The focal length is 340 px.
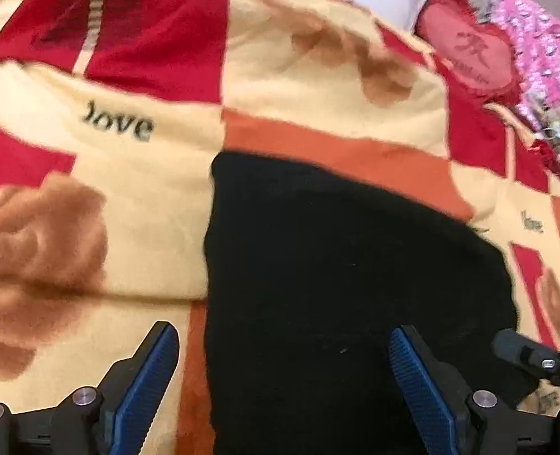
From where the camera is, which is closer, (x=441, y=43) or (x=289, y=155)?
(x=289, y=155)

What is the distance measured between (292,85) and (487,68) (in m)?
0.82

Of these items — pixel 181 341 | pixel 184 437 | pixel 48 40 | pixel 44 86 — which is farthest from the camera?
pixel 48 40

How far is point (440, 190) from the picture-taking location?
0.32 meters

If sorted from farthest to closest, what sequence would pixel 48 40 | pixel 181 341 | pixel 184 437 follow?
pixel 48 40 > pixel 181 341 > pixel 184 437

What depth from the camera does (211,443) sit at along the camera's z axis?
131 millimetres

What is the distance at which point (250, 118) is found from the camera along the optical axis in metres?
0.27

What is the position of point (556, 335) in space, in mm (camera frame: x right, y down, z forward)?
(317, 119, 285)

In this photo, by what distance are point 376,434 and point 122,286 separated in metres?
0.14

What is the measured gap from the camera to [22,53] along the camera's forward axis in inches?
8.28

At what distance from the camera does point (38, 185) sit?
0.539 ft

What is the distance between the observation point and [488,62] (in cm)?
77.7

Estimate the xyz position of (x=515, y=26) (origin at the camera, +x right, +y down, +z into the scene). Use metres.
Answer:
(0.809, -0.713, 0.831)

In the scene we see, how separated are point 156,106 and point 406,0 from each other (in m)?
0.81

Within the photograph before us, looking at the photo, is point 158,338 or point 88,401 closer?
point 88,401

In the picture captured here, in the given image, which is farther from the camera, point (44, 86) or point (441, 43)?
point (441, 43)

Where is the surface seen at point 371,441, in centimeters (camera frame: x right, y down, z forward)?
(3.8, 8.8, 11.8)

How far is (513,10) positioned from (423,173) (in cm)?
110.2

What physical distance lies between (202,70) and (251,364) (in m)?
0.25

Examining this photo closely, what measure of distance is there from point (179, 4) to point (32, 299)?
10.68 inches

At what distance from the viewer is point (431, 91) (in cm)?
34.0

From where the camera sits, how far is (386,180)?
289 mm

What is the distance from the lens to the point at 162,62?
10.36 inches
